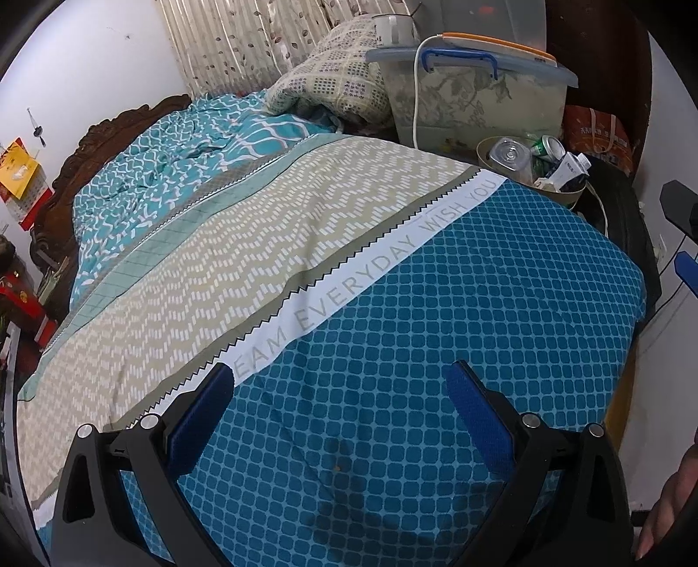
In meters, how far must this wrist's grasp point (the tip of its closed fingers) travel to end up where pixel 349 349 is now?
0.077

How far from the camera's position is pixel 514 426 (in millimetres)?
62

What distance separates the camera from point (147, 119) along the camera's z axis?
52.43 inches

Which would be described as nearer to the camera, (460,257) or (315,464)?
(315,464)

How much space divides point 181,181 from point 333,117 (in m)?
0.546

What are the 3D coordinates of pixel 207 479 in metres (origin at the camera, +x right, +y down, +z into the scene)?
(-0.108, 0.152, 0.156)

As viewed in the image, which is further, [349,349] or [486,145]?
[486,145]

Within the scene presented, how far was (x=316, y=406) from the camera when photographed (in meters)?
0.183

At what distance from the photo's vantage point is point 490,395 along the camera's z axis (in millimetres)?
80

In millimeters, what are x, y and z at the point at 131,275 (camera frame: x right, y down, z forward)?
(-406, -33, 398)

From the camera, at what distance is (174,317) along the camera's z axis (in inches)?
11.28

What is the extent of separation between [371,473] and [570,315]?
0.678 feet

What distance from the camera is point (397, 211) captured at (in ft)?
0.989

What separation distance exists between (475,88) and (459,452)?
59.2 cm

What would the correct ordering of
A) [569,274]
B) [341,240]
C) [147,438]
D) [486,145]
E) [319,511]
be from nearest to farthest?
[147,438], [319,511], [569,274], [341,240], [486,145]

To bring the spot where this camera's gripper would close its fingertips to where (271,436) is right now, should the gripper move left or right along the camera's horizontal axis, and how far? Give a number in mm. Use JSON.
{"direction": "left", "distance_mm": 52}

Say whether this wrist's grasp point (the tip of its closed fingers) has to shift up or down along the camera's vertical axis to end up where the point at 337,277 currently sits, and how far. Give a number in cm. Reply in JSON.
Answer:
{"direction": "up", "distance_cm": 4.9}

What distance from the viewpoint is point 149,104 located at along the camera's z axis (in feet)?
4.310

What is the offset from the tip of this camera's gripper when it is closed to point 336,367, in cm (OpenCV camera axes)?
(-0.4, 2.2, 6.9)

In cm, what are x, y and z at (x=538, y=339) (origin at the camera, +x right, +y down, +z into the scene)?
(15.8, 3.7, 16.9)

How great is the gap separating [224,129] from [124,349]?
1.095 meters

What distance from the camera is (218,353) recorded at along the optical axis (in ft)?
0.767

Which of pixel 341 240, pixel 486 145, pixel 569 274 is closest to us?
pixel 569 274

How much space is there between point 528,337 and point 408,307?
0.105 m

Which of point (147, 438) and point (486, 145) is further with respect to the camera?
point (486, 145)

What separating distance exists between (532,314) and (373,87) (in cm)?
63.7

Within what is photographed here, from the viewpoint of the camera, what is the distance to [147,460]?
0.046 metres
